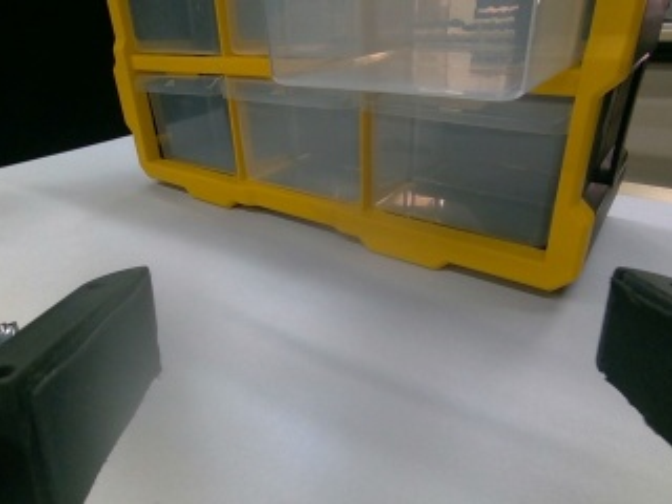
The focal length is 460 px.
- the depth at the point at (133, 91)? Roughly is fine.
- The depth is 41 cm.
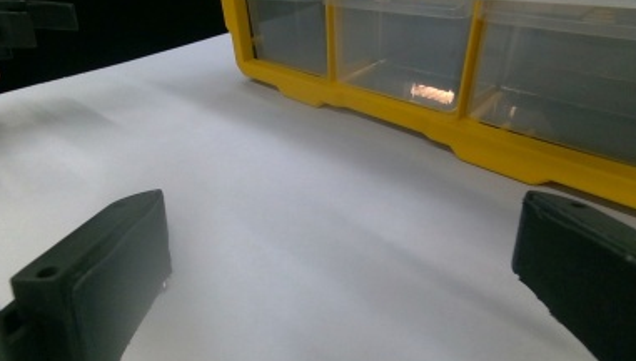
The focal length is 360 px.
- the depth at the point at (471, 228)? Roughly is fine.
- The depth is 20 cm.
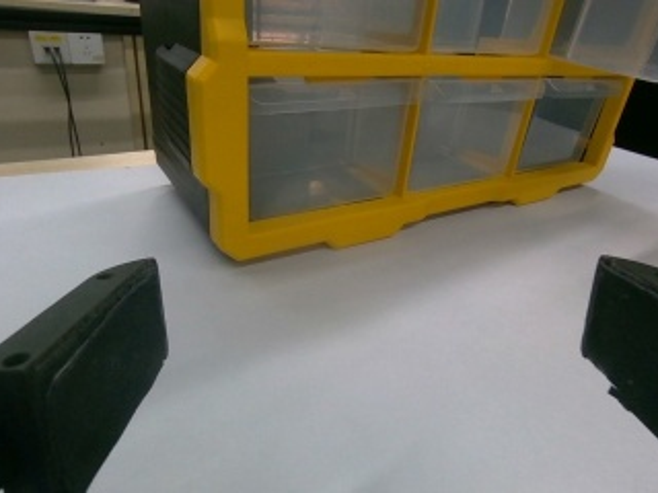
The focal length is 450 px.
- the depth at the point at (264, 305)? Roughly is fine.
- The depth is 24 cm.
